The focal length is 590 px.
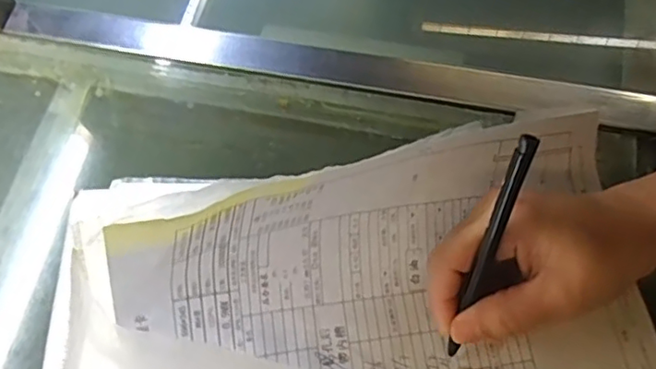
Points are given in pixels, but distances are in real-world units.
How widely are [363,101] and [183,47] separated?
144 millimetres

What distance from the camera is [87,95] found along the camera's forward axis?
0.44 m

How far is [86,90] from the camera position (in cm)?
43.7

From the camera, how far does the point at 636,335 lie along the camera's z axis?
335mm

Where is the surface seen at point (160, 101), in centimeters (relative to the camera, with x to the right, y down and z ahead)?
(-12.3, -6.1, 43.0)

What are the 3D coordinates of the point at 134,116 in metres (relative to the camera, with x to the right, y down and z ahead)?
(-0.140, -0.049, 0.426)

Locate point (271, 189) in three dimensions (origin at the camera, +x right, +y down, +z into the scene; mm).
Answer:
(-27, 2, 284)

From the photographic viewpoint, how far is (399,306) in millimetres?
346

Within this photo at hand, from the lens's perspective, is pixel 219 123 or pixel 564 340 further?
pixel 219 123

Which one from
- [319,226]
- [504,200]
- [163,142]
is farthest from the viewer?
[163,142]

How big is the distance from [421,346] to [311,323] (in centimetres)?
6.4

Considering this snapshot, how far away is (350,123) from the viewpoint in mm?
415

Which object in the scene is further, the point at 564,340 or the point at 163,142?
the point at 163,142

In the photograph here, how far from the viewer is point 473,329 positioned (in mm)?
303

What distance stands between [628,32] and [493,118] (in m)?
0.14

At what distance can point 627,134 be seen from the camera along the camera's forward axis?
395 mm

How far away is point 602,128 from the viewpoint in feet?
1.30

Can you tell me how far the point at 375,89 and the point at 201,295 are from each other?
0.19 meters

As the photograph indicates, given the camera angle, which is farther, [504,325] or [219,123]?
[219,123]

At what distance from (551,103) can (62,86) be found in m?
0.35

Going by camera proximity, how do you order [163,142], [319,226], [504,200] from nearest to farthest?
[504,200]
[319,226]
[163,142]

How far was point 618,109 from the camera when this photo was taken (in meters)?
0.40

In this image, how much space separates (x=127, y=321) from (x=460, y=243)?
0.18 m
